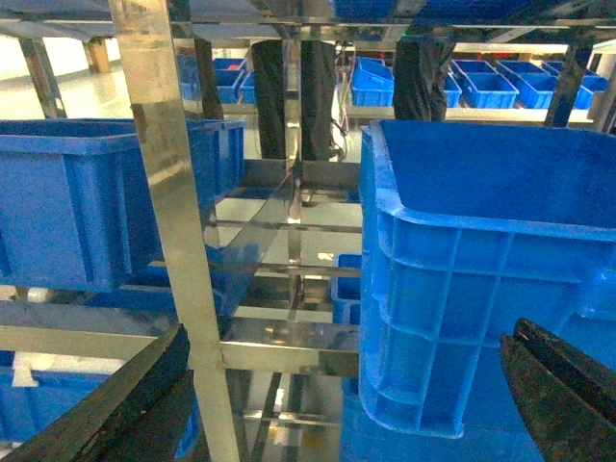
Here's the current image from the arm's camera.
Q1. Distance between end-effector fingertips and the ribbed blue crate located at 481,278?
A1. 14.6 cm

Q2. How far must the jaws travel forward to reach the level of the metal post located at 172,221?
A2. 20.9 cm

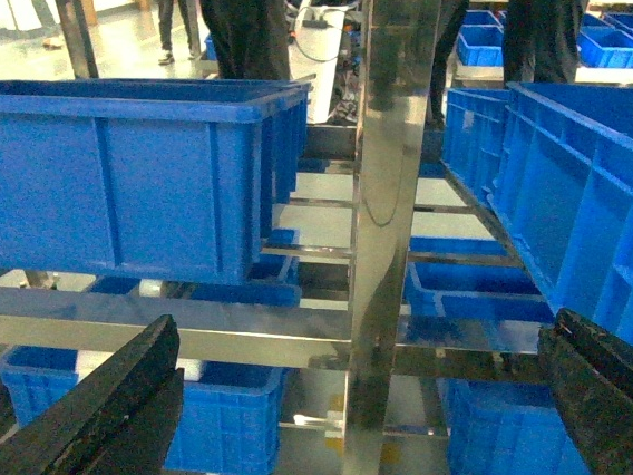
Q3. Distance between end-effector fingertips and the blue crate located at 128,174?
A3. 37.2 cm

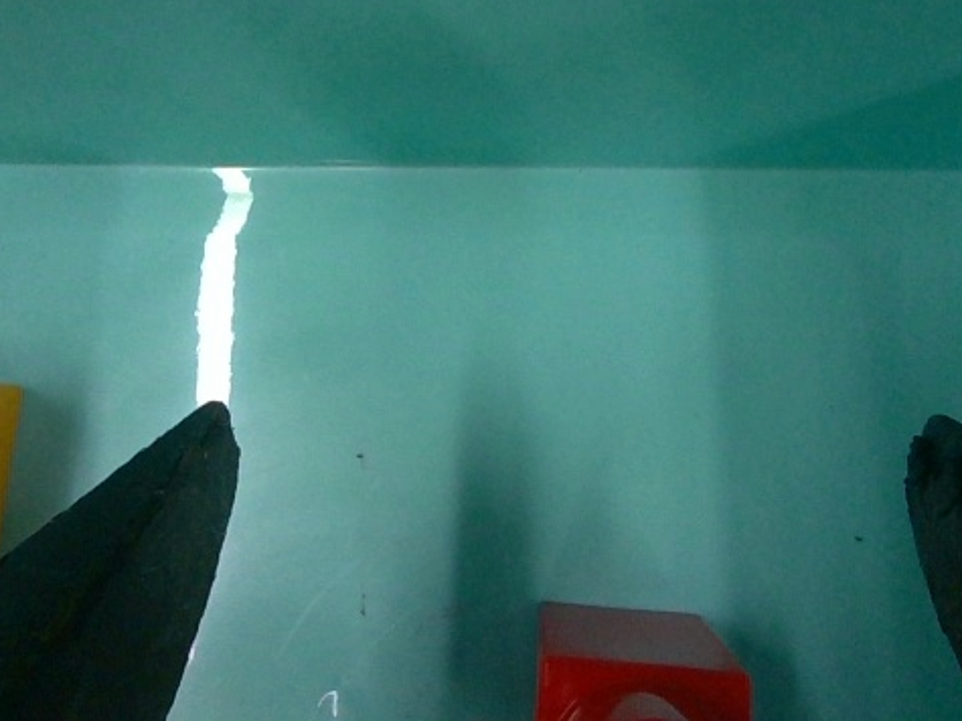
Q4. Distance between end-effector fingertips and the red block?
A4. 4.0 cm

